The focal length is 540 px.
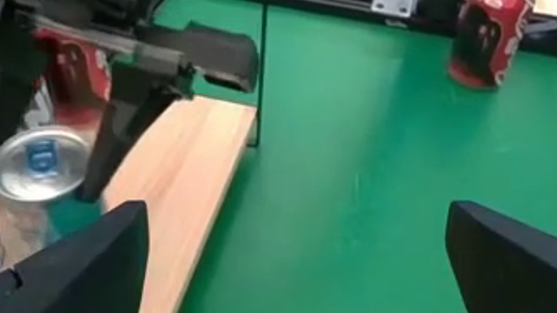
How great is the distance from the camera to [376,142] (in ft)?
1.83

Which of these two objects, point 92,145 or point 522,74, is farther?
point 522,74

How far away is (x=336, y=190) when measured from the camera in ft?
1.67

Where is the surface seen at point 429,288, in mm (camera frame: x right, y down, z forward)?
(117, 103, 432)

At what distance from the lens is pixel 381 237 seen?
1.536 feet

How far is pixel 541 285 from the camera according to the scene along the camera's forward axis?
0.08 meters

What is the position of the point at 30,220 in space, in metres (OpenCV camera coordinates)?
(-0.123, 0.032, 0.263)

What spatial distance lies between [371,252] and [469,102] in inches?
9.77

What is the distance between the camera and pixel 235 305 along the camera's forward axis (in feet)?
1.36

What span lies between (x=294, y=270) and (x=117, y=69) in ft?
0.82

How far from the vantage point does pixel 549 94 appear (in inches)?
24.75

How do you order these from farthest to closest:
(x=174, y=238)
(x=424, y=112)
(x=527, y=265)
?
1. (x=424, y=112)
2. (x=174, y=238)
3. (x=527, y=265)

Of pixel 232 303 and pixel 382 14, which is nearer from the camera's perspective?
pixel 232 303

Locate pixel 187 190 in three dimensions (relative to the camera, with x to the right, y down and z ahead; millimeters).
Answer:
(-76, 28, 444)

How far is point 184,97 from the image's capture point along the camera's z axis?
0.916 feet

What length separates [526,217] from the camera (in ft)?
1.61

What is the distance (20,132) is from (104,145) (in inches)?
2.52

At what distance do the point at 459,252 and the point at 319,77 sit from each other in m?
0.54

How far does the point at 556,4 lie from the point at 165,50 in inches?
26.31

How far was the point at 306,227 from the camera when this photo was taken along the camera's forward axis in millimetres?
474

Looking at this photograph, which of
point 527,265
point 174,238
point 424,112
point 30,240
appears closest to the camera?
point 527,265

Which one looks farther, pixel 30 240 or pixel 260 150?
pixel 260 150

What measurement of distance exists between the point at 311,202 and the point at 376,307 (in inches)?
4.52
